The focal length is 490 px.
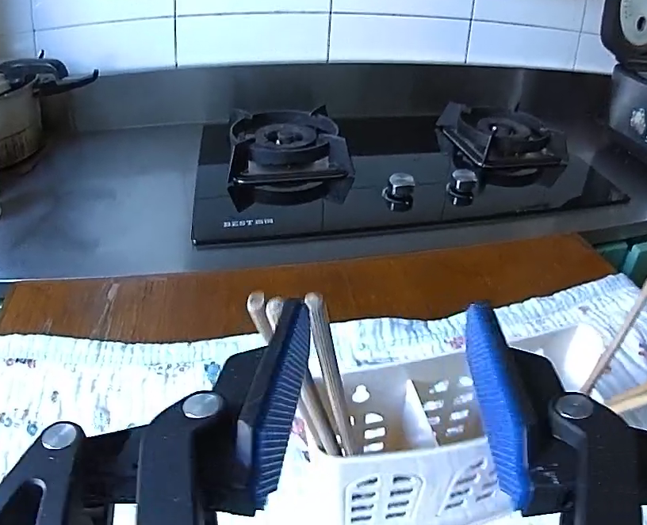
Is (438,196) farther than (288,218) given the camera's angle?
Yes

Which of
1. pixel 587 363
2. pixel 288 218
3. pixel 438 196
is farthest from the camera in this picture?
pixel 438 196

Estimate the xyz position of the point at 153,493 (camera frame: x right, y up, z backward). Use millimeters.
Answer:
(-27, -36, -67)

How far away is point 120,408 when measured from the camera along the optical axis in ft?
1.34

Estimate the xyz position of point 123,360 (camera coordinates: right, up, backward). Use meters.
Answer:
(-0.201, -0.102, -0.456)

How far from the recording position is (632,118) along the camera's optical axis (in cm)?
84.9

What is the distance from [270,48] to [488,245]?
62.9cm

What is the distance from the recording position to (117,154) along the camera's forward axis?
2.837 feet

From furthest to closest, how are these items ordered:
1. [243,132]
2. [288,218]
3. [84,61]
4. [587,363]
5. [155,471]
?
[84,61] → [243,132] → [288,218] → [587,363] → [155,471]

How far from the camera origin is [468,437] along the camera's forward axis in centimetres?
33.3

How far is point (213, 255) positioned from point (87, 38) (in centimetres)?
61.9

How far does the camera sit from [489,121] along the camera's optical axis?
0.92 m

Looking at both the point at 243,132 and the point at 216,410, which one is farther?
the point at 243,132

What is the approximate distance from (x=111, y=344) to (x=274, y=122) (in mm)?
551

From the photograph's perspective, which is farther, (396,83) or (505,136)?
(396,83)

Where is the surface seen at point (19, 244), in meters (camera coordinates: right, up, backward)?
(-0.450, 0.009, -0.621)

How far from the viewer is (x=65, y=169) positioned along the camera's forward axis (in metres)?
0.81

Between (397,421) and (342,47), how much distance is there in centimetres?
87.7

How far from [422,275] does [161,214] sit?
0.39 metres

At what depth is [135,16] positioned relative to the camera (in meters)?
0.86

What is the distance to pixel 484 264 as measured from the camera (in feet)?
1.97

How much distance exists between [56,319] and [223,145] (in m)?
0.50

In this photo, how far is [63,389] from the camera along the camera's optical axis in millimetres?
419
